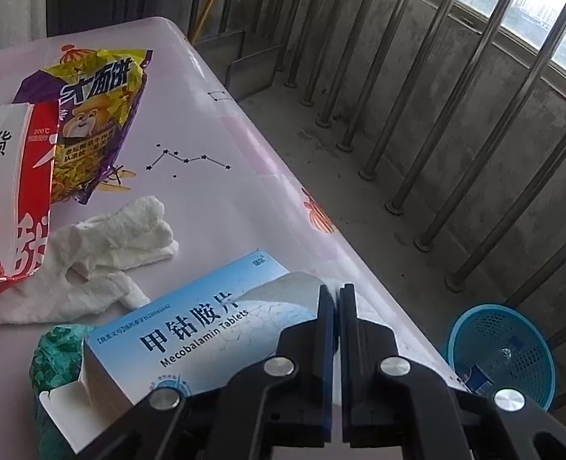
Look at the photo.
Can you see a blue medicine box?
Yep.
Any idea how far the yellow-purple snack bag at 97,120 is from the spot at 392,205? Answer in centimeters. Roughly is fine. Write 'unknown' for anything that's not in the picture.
Approximately 93 cm.
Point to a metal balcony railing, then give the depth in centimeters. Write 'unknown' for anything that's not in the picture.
532,82, 60 cm
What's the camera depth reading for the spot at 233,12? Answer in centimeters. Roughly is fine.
Approximately 149 cm.
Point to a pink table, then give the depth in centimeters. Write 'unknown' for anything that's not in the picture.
229,138, 36 cm
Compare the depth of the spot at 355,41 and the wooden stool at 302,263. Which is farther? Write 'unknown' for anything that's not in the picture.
unknown
